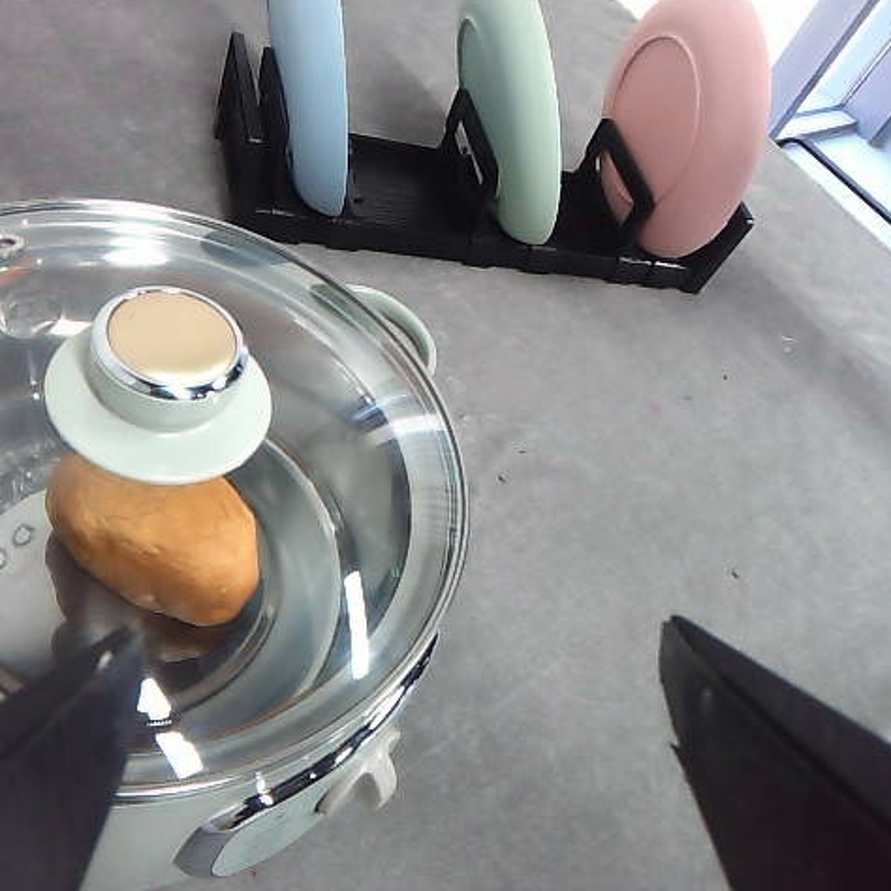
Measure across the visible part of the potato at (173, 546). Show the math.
Real span ~ 8.1 cm
Edges: (53, 528), (258, 559)
Span in pixels = sqrt((258 - 53)**2 + (559 - 528)**2) = 207 px
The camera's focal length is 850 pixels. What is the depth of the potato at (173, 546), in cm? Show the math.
Depth = focal length * real span / span in pixels = 850 * 8.1 / 207 = 33.3 cm
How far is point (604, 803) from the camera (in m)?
0.436
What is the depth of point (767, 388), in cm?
70.1
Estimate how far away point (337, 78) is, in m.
0.482
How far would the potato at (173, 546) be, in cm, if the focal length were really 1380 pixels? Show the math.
Depth = focal length * real span / span in pixels = 1380 * 8.1 / 207 = 54.0 cm
